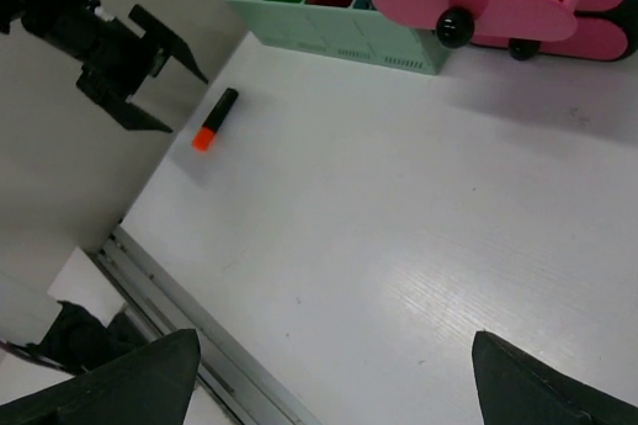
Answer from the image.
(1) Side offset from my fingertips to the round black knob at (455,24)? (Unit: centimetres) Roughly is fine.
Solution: right: 8 cm
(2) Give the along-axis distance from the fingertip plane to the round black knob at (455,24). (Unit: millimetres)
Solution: about 304 mm
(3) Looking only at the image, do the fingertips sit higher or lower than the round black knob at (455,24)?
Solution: lower
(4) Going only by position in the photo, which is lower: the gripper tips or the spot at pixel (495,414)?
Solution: the spot at pixel (495,414)
